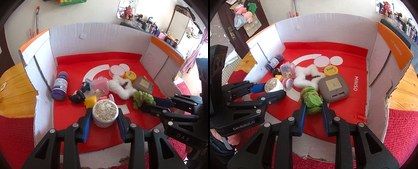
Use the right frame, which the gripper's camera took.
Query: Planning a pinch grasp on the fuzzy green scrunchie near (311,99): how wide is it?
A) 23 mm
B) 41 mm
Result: A
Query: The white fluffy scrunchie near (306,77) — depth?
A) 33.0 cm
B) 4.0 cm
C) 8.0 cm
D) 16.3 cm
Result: D
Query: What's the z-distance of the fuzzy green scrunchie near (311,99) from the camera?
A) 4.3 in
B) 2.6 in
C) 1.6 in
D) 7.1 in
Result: A
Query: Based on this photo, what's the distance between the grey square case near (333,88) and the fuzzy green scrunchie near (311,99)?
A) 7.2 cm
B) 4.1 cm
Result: B
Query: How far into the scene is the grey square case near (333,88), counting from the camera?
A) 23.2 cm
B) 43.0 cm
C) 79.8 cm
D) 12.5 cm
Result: D
